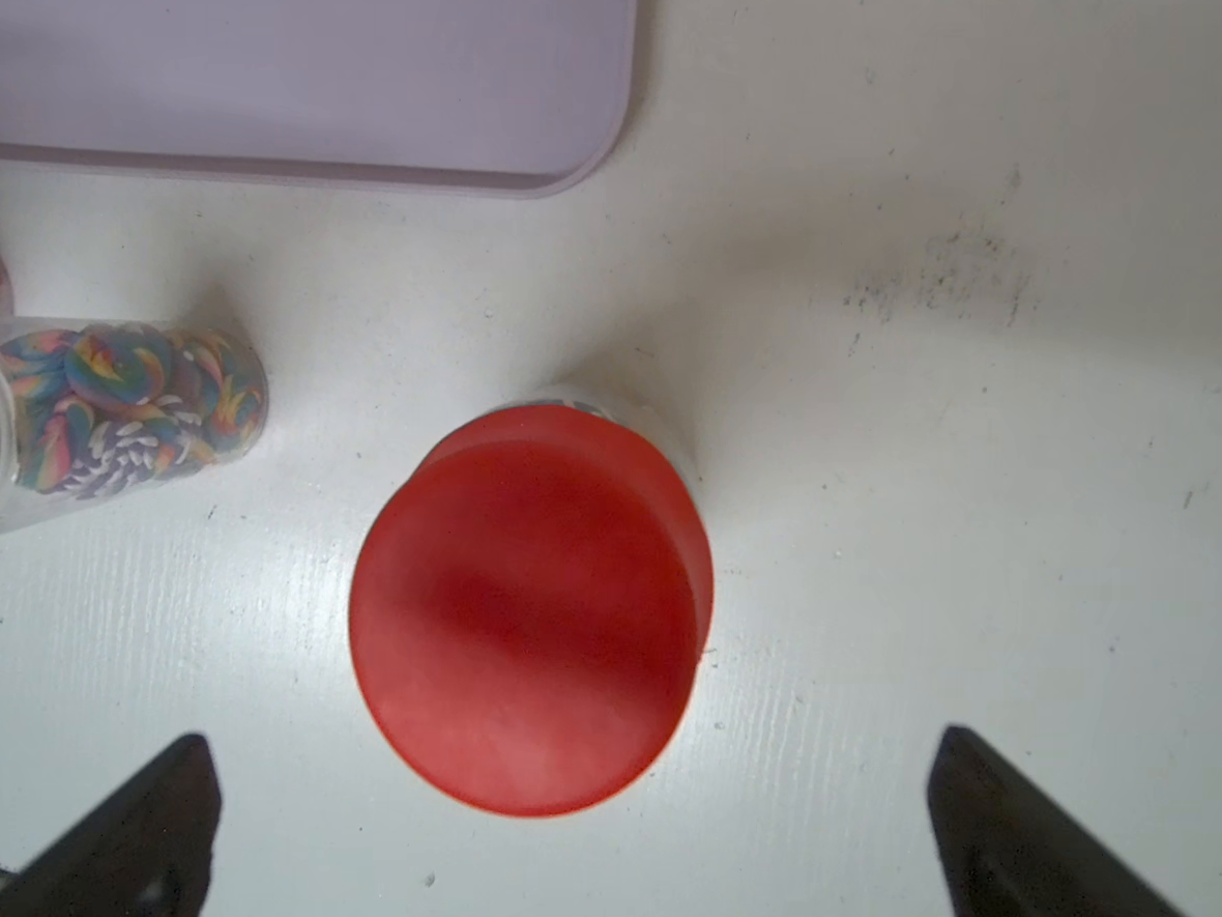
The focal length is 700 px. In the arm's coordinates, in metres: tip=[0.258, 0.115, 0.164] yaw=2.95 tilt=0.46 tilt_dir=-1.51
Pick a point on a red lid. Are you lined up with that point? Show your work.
Red lid: pixel (531, 612)
Going straight down, the gripper lands at: (580, 683)
Error right in the picture ≈ -0.009 m
Error up in the picture ≈ 0.011 m
Picture right, in the arm's axes = (cos(yaw), sin(yaw)) = (cos(2.95), sin(2.95)) = (-0.982, 0.190)
Picture up, in the arm's axes = (-sin(yaw), cos(yaw)) = (-0.190, -0.982)
Move = error right × picture right + error up × picture up = -0.009 × (-0.982, 0.190) + 0.011 × (-0.190, -0.982) = (0.007, -0.013) m
Goal = tip + move = (0.258, 0.115) + (0.007, -0.013) = (0.265, 0.102) m
Distance to move = √(0.007² + (-0.013)²) = 0.015 m
Lined up (within 0.02 m)? 0.015 < 0.02, so yes
